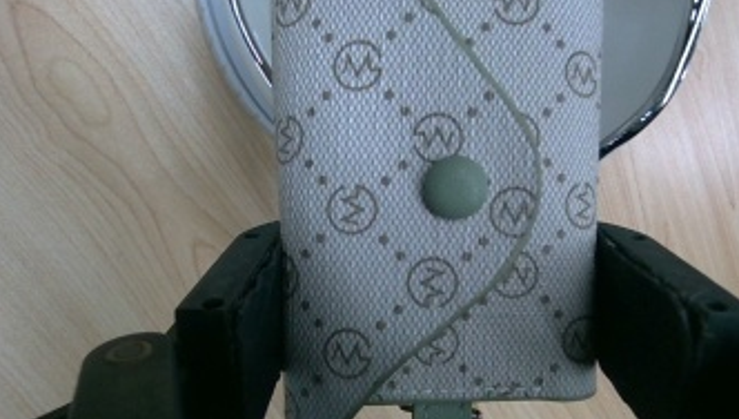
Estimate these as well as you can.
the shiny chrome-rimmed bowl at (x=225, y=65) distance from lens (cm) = 17.5
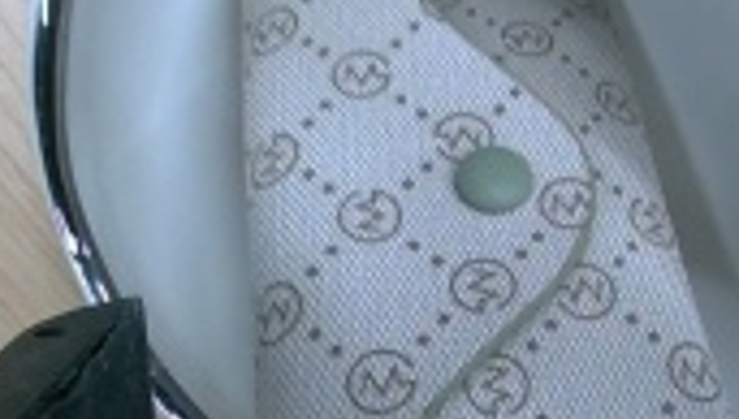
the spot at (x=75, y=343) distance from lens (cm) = 8.6
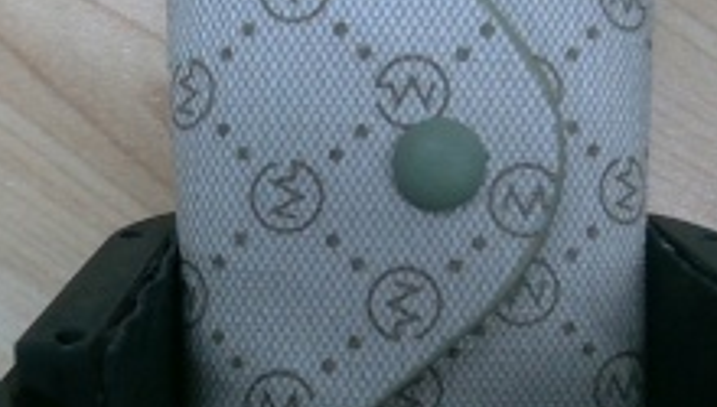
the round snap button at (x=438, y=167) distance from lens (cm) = 7.2
